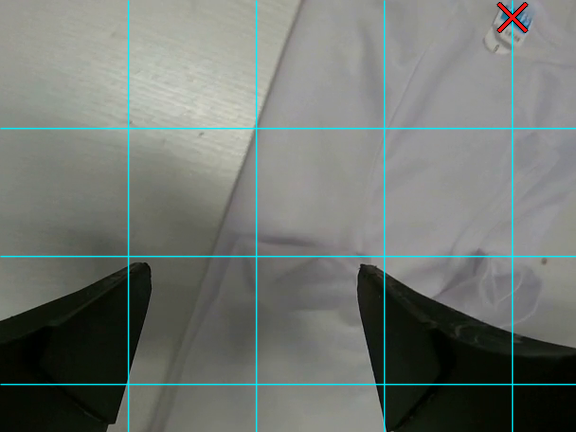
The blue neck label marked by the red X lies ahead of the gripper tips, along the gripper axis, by 175 millimetres.
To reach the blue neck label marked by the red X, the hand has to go right.
